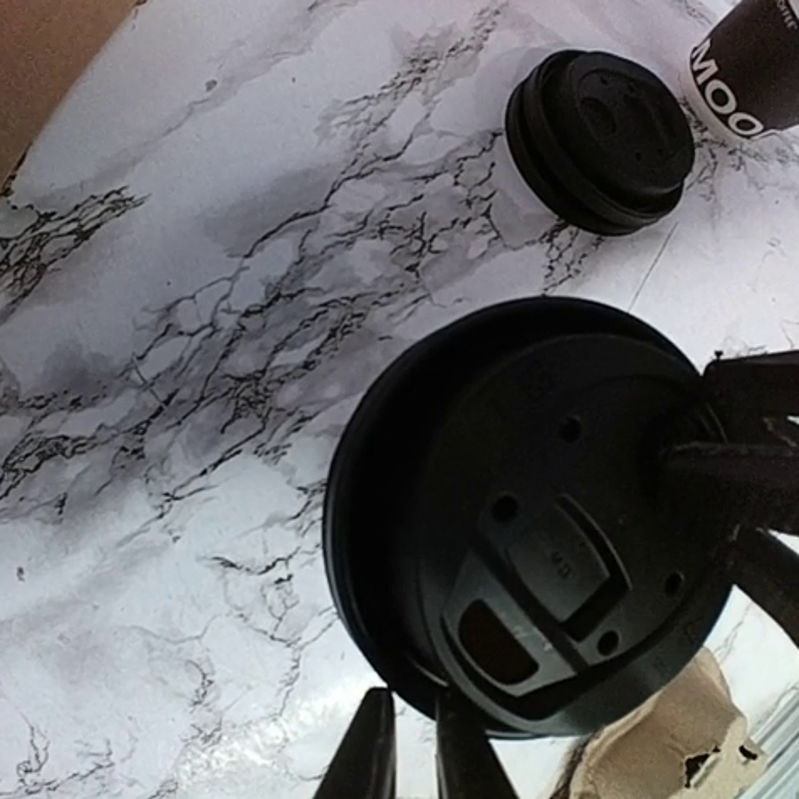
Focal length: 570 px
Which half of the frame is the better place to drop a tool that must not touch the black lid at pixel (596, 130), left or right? left
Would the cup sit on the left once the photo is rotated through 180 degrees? yes
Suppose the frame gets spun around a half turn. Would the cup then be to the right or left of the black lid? left
